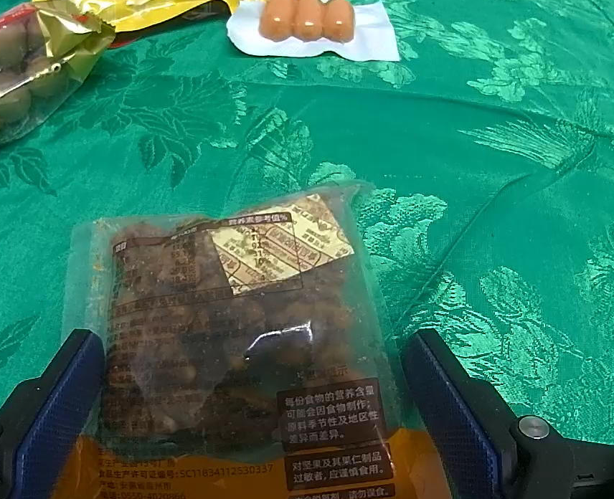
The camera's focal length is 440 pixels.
Checking: how far is pixel (293, 170) from my camera right now? Tell me briefly.
=> I'd say 16.2 centimetres.
Pixel (1, 392) vs pixel (559, 234): is the first one nearer the camera? Reply YES or NO.
=> YES
In this picture, how far from the camera is pixel (493, 223)? Tell me briefly.
=> The camera is 14.8 centimetres from pixel (493, 223).
depth from camera for pixel (373, 89)
Tell me briefly.
=> 19.2 centimetres or so.
